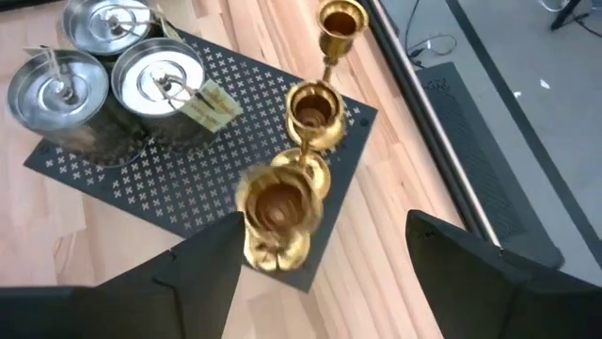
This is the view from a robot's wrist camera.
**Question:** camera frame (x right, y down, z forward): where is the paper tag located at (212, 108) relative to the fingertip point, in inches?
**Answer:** (-3.2, -2.8, 5.7)

